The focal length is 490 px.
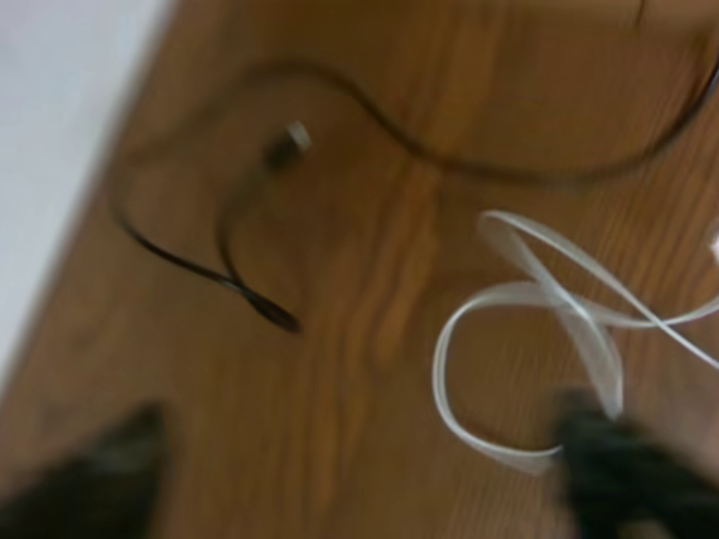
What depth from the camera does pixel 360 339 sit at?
349 millimetres

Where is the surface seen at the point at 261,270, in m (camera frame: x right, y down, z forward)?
(-0.079, 0.001, 0.387)

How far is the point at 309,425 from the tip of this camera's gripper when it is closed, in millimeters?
270

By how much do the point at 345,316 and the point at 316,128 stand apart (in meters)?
0.15

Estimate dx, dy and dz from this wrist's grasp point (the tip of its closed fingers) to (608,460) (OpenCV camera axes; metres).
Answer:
(0.039, -0.006, -0.023)

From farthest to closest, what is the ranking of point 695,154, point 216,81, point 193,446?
point 216,81, point 193,446, point 695,154

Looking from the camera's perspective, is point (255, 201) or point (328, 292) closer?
point (328, 292)

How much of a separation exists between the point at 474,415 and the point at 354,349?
92 millimetres

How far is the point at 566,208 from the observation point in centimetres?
31.6

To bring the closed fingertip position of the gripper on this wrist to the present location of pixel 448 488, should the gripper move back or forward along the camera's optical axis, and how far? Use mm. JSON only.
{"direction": "forward", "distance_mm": 218}

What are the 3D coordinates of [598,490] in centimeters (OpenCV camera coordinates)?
(3.6, 3.3, 7.4)

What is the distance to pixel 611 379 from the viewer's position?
11.50 inches

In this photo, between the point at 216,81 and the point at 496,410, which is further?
the point at 216,81

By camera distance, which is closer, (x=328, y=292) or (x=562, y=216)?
(x=562, y=216)

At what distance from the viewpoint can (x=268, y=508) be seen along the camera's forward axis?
351 mm

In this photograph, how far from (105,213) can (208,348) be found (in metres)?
0.18

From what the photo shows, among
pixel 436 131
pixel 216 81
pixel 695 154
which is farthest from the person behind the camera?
pixel 216 81

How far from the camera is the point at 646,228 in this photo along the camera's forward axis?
298 mm

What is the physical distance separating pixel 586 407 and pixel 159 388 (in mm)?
322

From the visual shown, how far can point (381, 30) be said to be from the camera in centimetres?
38.5

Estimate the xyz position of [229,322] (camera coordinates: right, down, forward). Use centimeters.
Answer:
(-10.4, 4.3, 38.9)

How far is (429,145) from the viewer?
35.5 cm

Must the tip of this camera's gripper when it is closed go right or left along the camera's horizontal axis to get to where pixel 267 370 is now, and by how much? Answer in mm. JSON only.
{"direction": "left", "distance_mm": 68}

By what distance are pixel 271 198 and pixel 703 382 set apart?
1.032 ft

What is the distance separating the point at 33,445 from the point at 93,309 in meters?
0.14

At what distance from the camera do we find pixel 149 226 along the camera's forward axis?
1.428 ft

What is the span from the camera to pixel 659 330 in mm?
287
